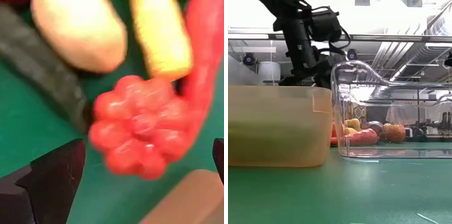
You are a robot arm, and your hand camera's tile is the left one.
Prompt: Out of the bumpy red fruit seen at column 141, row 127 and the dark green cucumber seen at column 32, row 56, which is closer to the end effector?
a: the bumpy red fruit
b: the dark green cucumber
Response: a

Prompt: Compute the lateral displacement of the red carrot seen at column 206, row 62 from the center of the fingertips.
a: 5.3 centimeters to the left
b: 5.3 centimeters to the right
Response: b

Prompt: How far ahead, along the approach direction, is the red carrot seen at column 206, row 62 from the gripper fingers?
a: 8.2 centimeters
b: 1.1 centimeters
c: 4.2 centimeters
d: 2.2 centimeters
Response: a

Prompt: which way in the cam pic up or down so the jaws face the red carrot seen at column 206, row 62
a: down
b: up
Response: b

